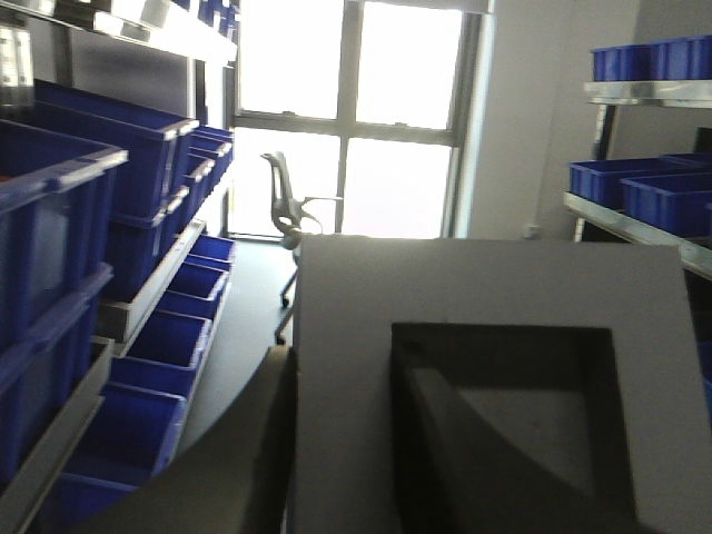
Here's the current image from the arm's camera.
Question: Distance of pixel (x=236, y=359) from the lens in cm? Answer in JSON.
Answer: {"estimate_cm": 249.6}

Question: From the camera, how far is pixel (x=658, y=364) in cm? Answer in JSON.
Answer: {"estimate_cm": 12.2}

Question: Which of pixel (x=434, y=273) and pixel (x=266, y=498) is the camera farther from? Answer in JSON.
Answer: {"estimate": "pixel (x=434, y=273)"}

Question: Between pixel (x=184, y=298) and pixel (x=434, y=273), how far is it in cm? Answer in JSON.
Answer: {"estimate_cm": 206.9}

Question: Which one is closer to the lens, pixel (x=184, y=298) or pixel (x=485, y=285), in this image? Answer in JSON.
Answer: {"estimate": "pixel (x=485, y=285)"}

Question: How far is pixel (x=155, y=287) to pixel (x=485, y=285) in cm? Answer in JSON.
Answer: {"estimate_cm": 119.6}

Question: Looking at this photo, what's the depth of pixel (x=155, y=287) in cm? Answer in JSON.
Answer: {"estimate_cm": 122.8}

